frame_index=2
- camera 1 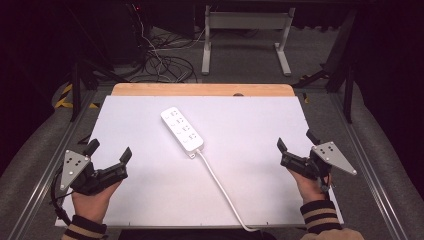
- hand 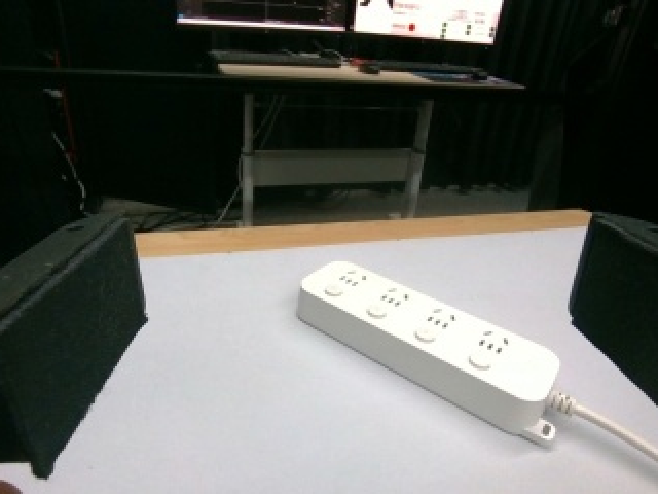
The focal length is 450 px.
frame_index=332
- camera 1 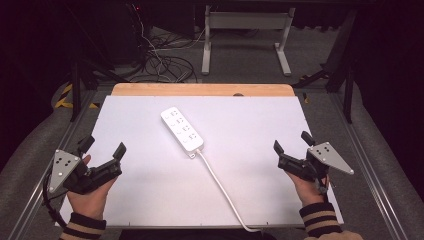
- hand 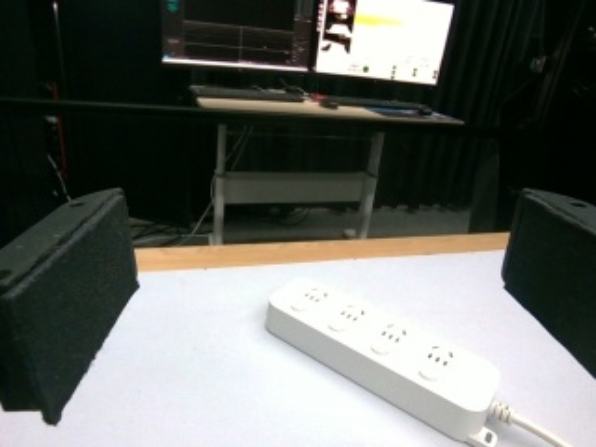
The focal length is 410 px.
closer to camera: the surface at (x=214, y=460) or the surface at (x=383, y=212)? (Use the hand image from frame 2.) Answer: The surface at (x=214, y=460)
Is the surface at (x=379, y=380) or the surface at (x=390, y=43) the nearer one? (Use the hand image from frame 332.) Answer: The surface at (x=379, y=380)
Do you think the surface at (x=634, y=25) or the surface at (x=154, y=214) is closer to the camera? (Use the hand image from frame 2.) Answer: The surface at (x=634, y=25)
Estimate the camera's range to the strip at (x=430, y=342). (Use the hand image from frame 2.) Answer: Approximately 33.2 centimetres
